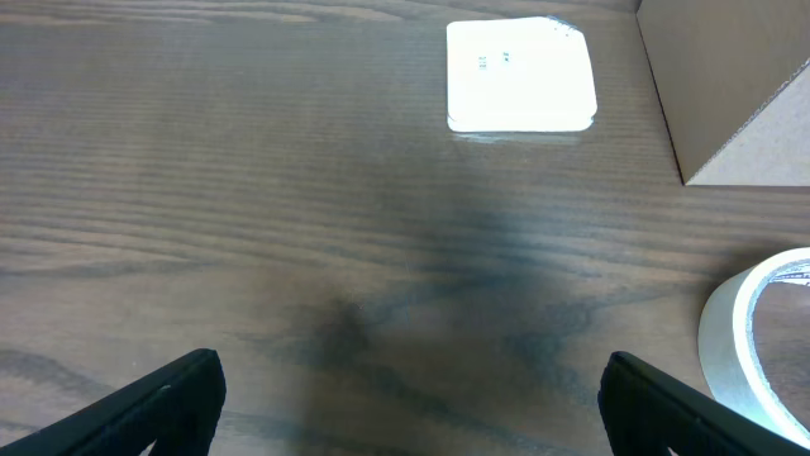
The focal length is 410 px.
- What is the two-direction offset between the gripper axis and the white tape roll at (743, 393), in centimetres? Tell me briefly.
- The gripper should go 12.3 cm right and 4.7 cm down.
